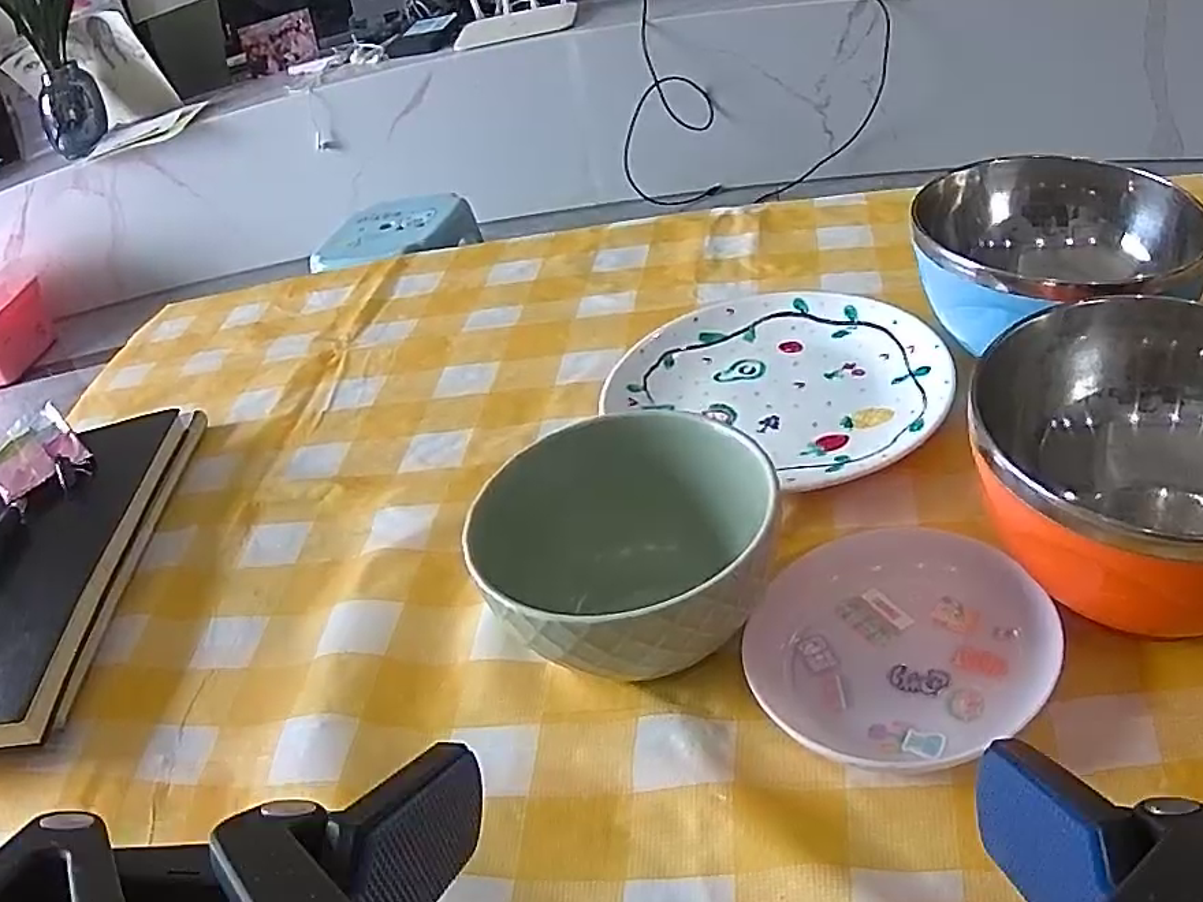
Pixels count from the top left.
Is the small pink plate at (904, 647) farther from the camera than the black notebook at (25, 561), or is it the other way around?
the black notebook
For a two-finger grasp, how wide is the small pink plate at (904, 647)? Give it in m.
about 0.098 m
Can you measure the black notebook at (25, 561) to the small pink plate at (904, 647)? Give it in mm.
about 374 mm
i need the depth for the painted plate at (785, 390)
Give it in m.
about 0.422 m
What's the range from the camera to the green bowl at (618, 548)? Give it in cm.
about 34.2 cm
